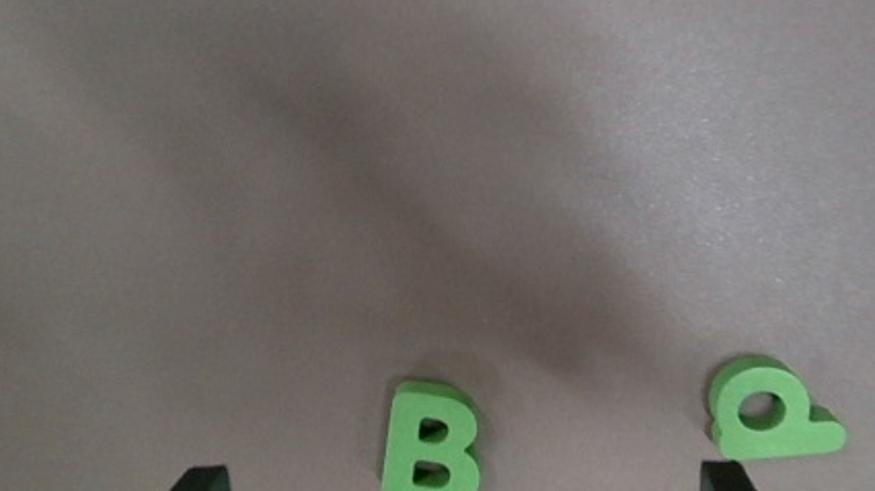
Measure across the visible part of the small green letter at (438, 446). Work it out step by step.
True size ≈ 2.1 cm
Edge pixels: (387, 446), (469, 446)
Apparent size = 469 − 387 = 82 px
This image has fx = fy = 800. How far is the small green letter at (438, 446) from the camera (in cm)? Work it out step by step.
Distance from the camera = focal length × true size / apparent size = 800 × 2.1 / 82 = 20.5 cm
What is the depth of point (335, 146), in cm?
19.9
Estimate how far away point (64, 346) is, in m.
0.21
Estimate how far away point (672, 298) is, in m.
0.20
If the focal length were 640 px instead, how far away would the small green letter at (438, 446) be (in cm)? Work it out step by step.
Distance from the camera = focal length × true size / apparent size = 640 × 2.1 / 82 = 16.4 cm
